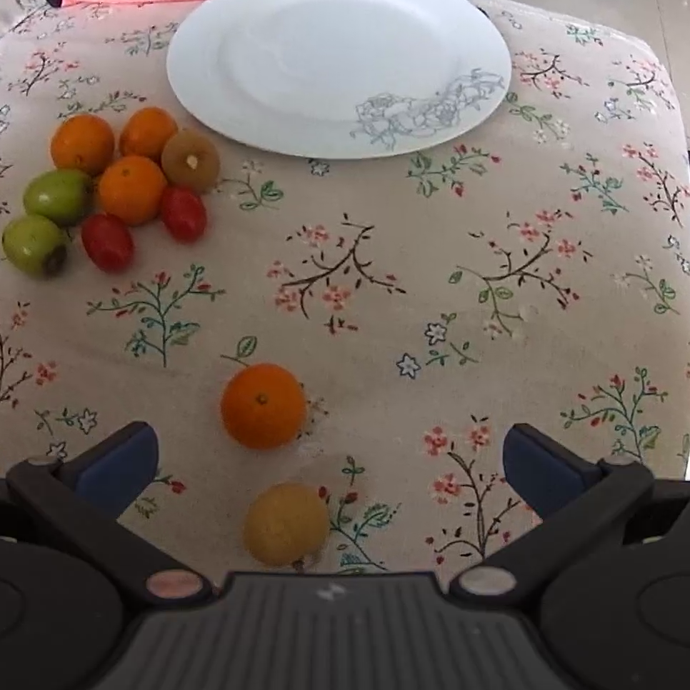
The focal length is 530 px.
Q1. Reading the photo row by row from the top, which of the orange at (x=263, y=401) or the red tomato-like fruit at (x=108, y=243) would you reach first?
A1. The red tomato-like fruit.

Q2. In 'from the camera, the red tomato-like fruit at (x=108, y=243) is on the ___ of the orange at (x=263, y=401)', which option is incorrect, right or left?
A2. Right.

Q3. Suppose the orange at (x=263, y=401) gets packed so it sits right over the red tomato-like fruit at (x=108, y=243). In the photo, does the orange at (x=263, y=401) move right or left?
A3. Left.

